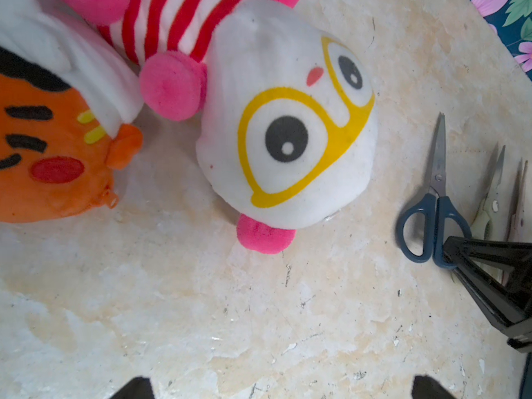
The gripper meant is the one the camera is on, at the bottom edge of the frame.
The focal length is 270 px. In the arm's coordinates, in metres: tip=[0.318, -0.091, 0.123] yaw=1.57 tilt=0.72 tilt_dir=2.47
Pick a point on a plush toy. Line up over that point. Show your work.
Plush toy: at (233, 59)
Spot straight below the gripper: (212, 324)
Offset right in the picture ≈ -0.009 m (measured parallel to the ground, though from here the point appears right of the landing spot)
Offset up in the picture ≈ 0.133 m
Picture right, in the arm's axes = (cos(yaw), sin(yaw)) = (cos(1.57), sin(1.57)) = (0.001, 1.000)
Picture up, in the arm's axes = (-sin(yaw), cos(yaw)) = (-1.000, 0.001)
Move = offset right × picture right + offset up × picture up = -0.009 × (0.001, 1.000) + 0.133 × (-1.000, 0.001) = (-0.133, -0.009) m
Goal = tip + move = (0.318, -0.091) + (-0.133, -0.009) = (0.185, -0.100) m
Length of the move = √((-0.133)² + (-0.009)²) = 0.133 m
Lined up to begin with (within 0.02 m)? 0.133 ≥ 0.02, so no
